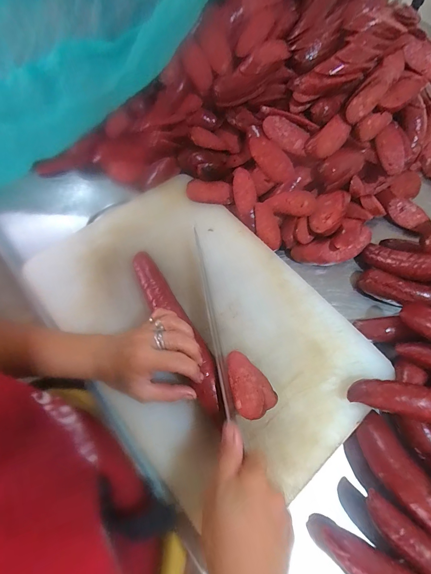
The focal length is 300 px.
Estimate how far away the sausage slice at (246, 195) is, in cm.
46.7
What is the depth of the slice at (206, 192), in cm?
48.1
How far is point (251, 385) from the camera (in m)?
0.339
